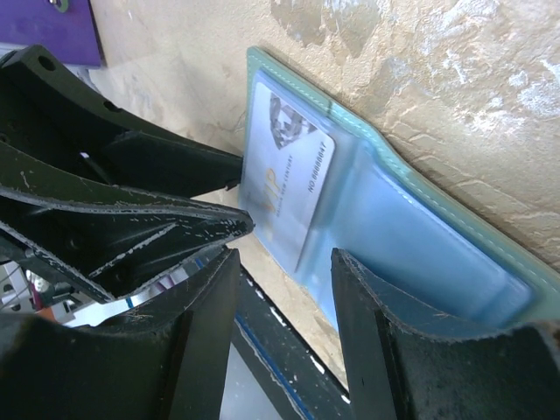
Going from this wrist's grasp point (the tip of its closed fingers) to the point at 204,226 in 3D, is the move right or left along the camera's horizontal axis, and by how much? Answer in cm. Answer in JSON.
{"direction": "left", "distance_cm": 3.8}

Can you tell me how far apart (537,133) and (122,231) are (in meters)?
0.159

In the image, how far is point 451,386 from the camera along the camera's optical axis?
49mm

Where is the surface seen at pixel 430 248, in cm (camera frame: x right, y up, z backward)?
(4.5, -1.0, -10.7)

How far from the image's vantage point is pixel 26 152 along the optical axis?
0.151 meters

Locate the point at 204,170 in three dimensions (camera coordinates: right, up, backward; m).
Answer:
(-0.047, 0.025, -0.194)

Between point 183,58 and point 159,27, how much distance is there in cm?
4.2

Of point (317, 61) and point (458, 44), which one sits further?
point (317, 61)

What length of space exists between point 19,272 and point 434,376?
4.085ft

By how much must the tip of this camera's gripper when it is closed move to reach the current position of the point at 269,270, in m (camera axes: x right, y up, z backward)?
(-0.011, -0.020, -0.086)

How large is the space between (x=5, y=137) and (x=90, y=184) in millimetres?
42

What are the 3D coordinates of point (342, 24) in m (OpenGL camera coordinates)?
(0.020, 0.067, -0.120)

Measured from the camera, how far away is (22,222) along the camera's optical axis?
0.436 feet

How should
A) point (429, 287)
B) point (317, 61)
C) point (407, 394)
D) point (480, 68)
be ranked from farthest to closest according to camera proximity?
point (317, 61) → point (429, 287) → point (480, 68) → point (407, 394)

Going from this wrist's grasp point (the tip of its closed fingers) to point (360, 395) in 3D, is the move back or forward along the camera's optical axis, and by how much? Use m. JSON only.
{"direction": "back", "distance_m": 0.055}

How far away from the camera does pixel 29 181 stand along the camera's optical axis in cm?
12.4

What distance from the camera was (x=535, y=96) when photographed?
8.2cm

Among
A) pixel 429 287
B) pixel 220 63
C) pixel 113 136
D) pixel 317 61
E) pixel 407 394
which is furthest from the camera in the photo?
pixel 220 63

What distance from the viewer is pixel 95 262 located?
161 mm

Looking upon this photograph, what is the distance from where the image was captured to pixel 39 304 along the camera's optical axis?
3.784 ft

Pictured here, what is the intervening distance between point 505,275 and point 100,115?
7.11 inches

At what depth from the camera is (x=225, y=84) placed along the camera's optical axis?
0.659ft

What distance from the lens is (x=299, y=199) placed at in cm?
15.6

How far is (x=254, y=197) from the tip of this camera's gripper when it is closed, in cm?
5.5

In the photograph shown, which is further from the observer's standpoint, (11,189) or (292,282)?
(292,282)

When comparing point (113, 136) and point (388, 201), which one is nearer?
point (388, 201)

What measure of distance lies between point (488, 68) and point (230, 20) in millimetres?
134
